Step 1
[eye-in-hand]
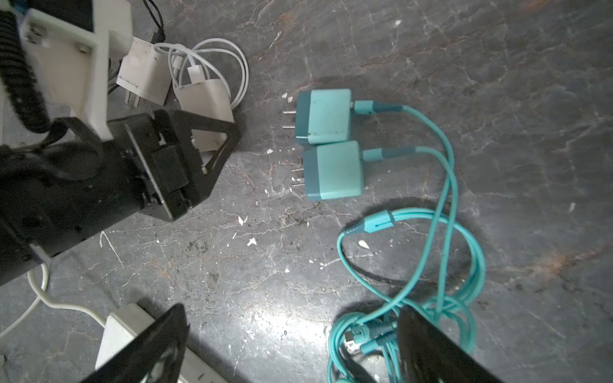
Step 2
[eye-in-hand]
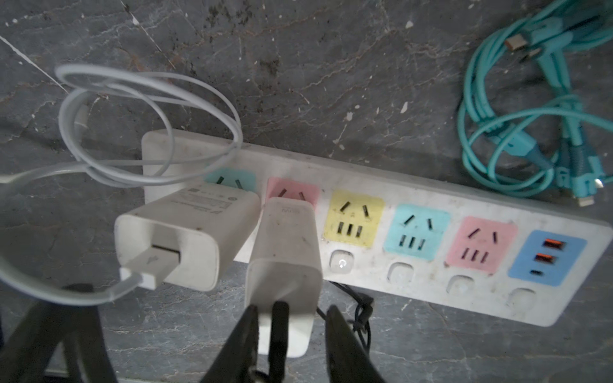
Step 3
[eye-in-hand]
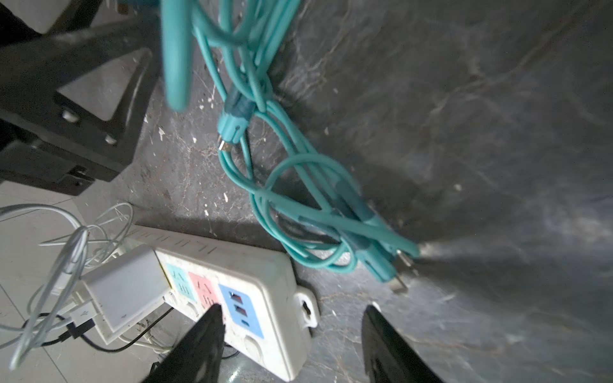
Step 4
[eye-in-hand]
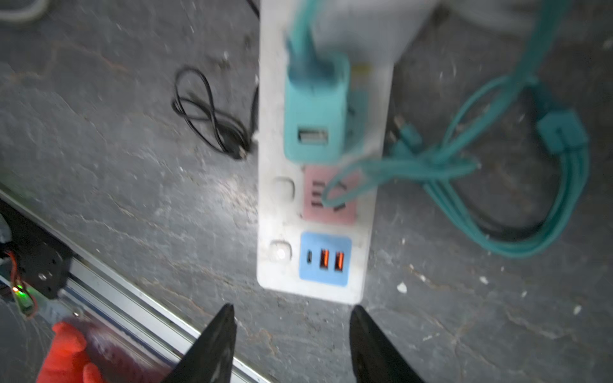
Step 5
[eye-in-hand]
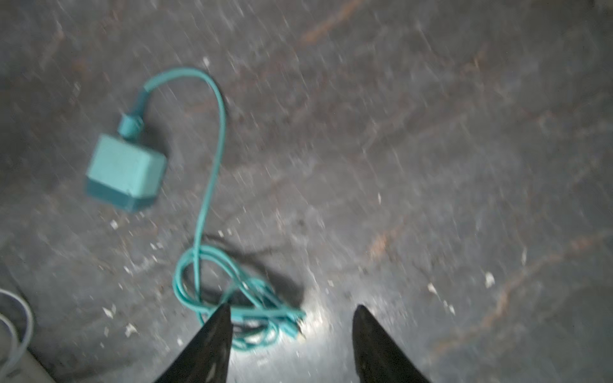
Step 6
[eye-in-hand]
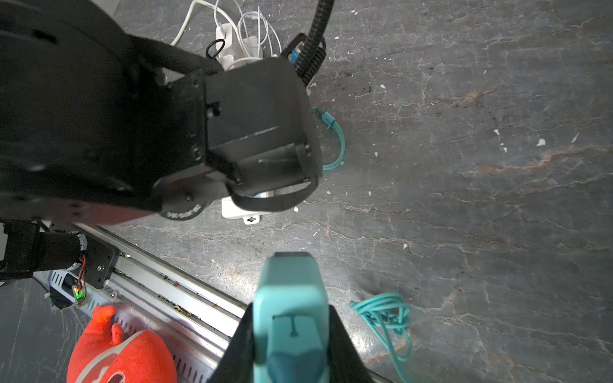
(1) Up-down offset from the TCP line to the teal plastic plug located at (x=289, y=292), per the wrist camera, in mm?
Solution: up by 26 millimetres
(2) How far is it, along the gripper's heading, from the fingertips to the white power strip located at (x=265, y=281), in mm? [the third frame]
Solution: 28 millimetres
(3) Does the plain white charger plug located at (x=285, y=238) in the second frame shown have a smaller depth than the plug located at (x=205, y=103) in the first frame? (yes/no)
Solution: yes
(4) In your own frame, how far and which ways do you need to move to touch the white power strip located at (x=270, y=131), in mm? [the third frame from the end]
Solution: left by 13 millimetres, up by 57 millimetres, forward by 77 millimetres
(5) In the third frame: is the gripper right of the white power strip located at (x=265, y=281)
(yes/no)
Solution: yes
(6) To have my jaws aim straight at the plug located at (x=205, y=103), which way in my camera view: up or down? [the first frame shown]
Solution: up
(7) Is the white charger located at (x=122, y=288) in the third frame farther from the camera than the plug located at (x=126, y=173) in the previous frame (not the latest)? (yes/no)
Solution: yes
